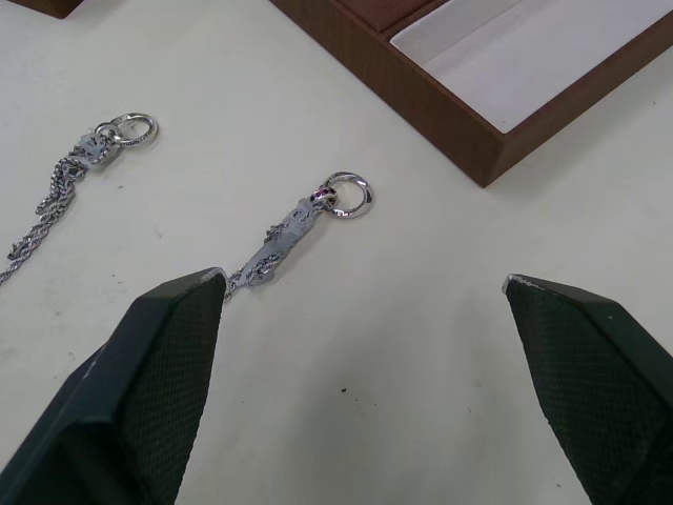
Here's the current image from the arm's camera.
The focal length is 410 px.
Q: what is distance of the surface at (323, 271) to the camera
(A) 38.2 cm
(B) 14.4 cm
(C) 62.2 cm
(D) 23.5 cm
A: B
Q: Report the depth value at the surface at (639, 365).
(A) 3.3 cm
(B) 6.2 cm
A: B
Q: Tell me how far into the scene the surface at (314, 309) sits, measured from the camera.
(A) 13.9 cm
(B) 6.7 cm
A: A
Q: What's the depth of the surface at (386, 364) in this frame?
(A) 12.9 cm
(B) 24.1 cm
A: A
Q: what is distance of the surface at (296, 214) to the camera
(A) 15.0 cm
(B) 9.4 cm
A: A
